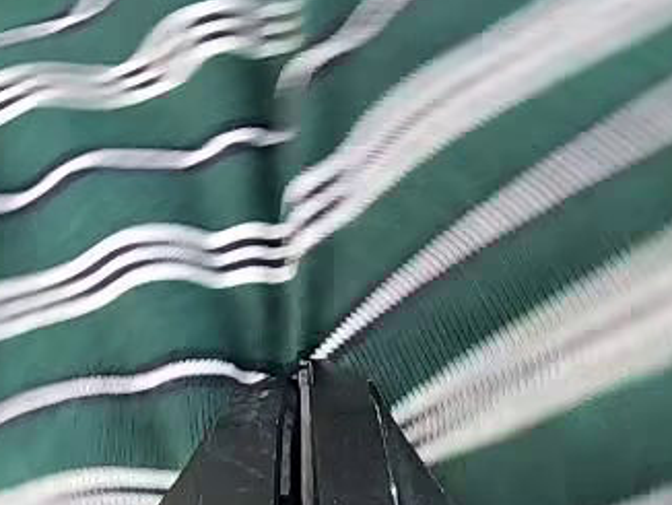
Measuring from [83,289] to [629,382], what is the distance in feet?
0.277

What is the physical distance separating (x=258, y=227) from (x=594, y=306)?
0.052 m

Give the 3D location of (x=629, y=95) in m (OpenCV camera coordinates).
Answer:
(0.043, -0.022, 0.106)

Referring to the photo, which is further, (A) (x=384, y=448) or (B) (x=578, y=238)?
(B) (x=578, y=238)

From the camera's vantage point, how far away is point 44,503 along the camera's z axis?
0.089 meters

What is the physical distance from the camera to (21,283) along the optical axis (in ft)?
0.338

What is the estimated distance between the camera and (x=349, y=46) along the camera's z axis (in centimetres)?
11.6

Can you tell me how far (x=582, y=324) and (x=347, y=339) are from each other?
0.033 m

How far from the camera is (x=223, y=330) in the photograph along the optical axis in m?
0.098

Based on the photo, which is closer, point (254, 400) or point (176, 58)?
point (254, 400)

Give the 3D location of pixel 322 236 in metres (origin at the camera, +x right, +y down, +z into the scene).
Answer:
(-0.002, -0.003, 0.104)

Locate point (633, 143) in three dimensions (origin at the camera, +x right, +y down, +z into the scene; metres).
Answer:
(0.042, -0.015, 0.102)

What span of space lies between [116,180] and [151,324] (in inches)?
1.08

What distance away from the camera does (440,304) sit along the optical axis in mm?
98

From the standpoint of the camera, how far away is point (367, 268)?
0.333ft

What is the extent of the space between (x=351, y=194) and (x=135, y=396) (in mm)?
48

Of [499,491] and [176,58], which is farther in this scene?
[176,58]

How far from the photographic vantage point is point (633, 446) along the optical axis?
0.087m

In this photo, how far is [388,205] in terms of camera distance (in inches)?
4.13

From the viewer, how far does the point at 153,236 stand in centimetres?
10.4
